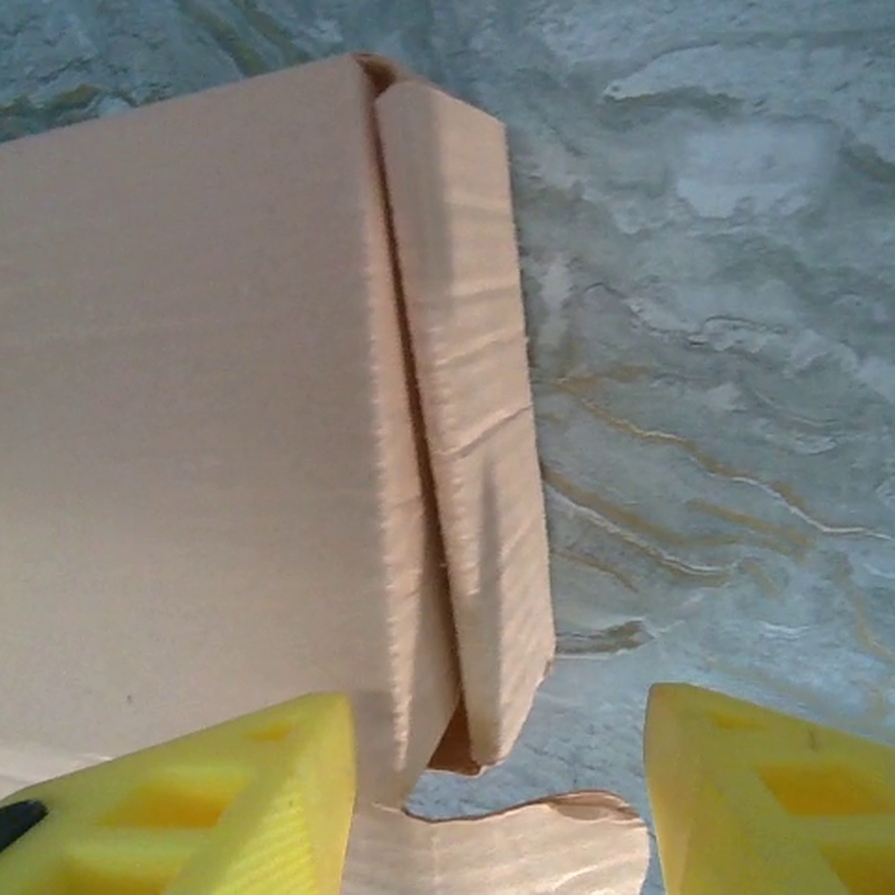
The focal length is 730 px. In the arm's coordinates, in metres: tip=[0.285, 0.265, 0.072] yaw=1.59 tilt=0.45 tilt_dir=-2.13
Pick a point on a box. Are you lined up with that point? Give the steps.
Box: pixel (219, 474)
Where the gripper would land: (605, 572)
Error right in the picture ≈ -0.048 m
Error up in the picture ≈ 0.028 m
Picture right, in the arm's axes = (cos(yaw), sin(yaw)) = (cos(1.59), sin(1.59)) = (-0.019, 1.000)
Picture up, in the arm's axes = (-sin(yaw), cos(yaw)) = (-1.000, -0.019)
Move = error right · picture right + error up · picture up = -0.048 · (-0.019, 1.000) + 0.028 · (-1.000, -0.019) = (-0.027, -0.049) m
Goal = tip + move = (0.285, 0.265) + (-0.027, -0.049) = (0.258, 0.216) m
Length of the move = √((-0.027)² + (-0.049)²) = 0.056 m
Lined up (within 0.02 m)? 0.056 ≥ 0.02, so no
